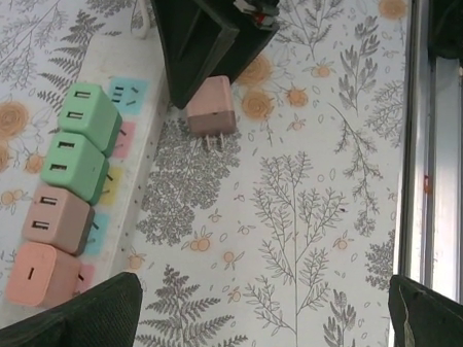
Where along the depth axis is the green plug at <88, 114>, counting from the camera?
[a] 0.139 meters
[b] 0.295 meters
[b] 0.295 meters
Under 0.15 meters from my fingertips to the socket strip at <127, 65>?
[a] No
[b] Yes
[a] No
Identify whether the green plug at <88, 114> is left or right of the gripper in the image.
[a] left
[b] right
[a] left
